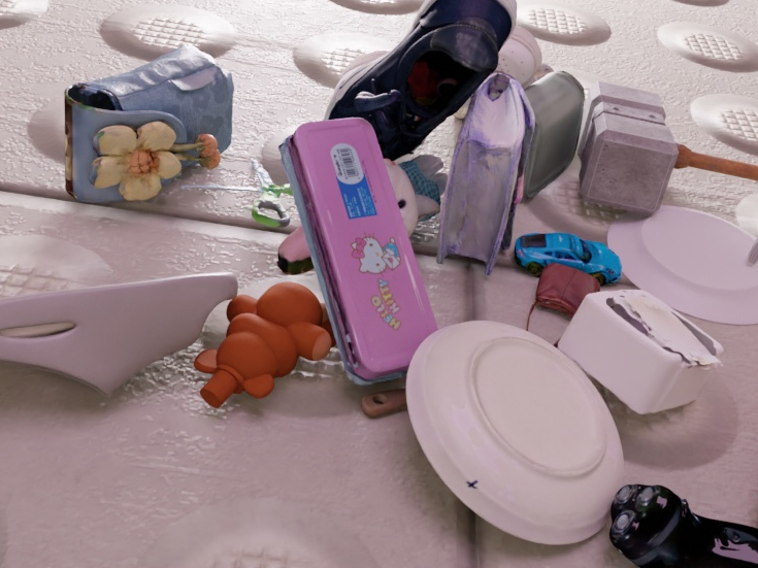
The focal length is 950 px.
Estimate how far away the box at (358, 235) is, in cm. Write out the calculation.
Edge pixels: (321, 122), (400, 378)
Real span ~ 21.4 cm
Apparent span = sqrt((400 - 321)**2 + (378 - 122)**2) = 268 px
Depth = focal length * real span / apparent span = 950 * 21.4 / 268 = 75.9 cm
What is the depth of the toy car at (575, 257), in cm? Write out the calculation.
Edge pixels: (514, 250), (621, 265)
Real span ~ 10.3 cm
Apparent span = sqrt((621 - 514)**2 + (265 - 250)**2) = 108 px
Depth = focal length * real span / apparent span = 950 * 10.3 / 108 = 90.6 cm
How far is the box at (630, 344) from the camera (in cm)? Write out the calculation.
Edge pixels: (580, 303), (700, 392)
Real span ~ 12.1 cm
Apparent span = sqrt((700 - 580)**2 + (392 - 303)**2) = 149 px
Depth = focal length * real span / apparent span = 950 * 12.1 / 149 = 77.1 cm
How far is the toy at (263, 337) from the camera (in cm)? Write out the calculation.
Edge pixels: (193, 362), (328, 323)
Real span ~ 10.9 cm
Apparent span = sqrt((328 - 193)**2 + (362 - 323)**2) = 141 px
Depth = focal length * real span / apparent span = 950 * 10.9 / 141 = 73.4 cm
